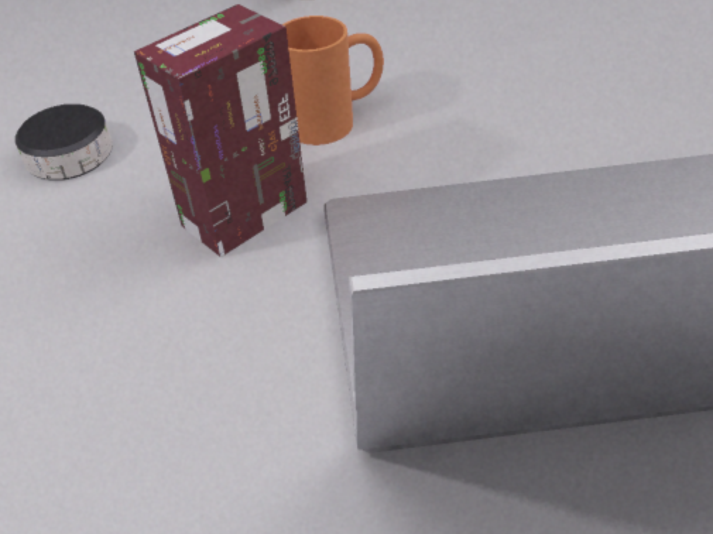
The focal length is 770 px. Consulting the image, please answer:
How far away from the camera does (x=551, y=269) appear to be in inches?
11.63

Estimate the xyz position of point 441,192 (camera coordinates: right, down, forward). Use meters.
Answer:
(0.072, -0.063, 0.654)

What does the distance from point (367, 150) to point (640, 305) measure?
0.420m

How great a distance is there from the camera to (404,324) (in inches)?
12.70

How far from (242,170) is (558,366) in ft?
0.998

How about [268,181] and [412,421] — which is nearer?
[412,421]

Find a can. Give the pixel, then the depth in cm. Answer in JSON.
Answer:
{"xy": [64, 141], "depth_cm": 69.7}

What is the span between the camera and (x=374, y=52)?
0.722 m

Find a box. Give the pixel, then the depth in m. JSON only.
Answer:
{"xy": [226, 125], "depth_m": 0.560}

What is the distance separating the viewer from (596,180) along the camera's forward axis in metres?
0.656

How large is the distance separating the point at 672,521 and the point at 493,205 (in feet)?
0.918

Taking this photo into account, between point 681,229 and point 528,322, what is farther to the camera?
point 681,229

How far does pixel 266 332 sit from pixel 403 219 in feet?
0.494

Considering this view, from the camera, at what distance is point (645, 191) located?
64.3cm

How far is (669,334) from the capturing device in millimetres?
373

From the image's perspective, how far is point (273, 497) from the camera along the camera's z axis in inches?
18.68

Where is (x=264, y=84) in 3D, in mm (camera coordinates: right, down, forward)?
(-68, -136, 567)

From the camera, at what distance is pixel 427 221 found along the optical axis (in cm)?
63.0

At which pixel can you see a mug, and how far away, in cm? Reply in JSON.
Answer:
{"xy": [326, 76], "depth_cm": 68.4}
